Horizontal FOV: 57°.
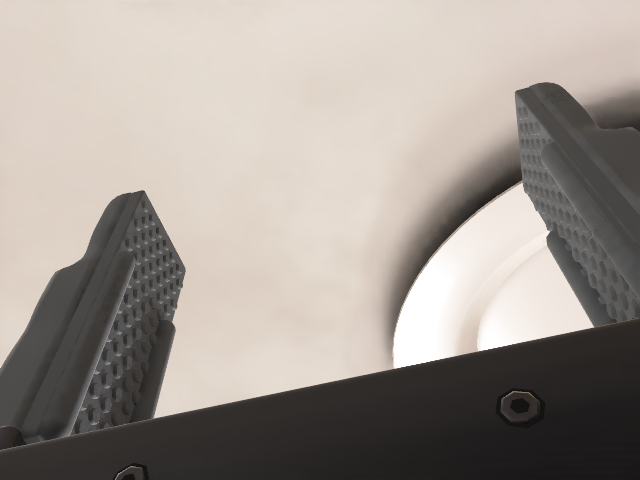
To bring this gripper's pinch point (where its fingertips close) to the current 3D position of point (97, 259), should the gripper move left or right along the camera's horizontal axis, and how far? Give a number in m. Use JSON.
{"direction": "left", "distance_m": 0.052}

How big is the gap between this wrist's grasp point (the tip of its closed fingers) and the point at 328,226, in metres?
0.173

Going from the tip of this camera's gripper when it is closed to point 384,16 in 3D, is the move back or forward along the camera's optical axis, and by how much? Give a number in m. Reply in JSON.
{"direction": "forward", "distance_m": 0.107}

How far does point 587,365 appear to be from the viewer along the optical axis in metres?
0.061

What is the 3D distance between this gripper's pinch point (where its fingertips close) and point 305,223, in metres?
0.172

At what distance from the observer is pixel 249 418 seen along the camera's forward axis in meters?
0.068

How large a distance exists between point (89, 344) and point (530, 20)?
0.779 feet

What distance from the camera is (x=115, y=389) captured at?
114 mm

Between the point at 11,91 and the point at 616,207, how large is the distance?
0.275m

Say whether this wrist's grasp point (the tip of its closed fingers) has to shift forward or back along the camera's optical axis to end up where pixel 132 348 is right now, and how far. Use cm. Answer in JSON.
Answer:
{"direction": "back", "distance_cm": 2.7}

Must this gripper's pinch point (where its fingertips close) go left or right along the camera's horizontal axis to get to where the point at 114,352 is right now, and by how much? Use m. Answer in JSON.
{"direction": "left", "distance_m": 0.045}

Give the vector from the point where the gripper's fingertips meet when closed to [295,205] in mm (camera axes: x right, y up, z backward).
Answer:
(-17, 5, -164)

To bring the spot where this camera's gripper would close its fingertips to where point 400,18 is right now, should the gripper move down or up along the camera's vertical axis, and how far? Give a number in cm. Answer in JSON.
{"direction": "up", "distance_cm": 8.5}

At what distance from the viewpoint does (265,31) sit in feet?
0.863

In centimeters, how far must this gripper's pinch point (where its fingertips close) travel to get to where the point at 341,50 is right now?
13.7

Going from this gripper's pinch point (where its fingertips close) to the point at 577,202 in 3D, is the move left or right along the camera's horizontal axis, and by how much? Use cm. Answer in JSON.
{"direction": "right", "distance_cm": 4.1}

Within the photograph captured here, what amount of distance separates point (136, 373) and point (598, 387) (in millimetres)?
94

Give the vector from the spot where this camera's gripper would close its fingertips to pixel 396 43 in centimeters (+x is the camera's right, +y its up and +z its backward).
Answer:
(3.1, 7.6, -11.4)

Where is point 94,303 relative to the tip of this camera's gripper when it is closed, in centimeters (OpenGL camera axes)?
(-4.8, -2.6, 3.8)

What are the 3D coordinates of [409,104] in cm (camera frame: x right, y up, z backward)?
(4.3, 6.6, -28.4)
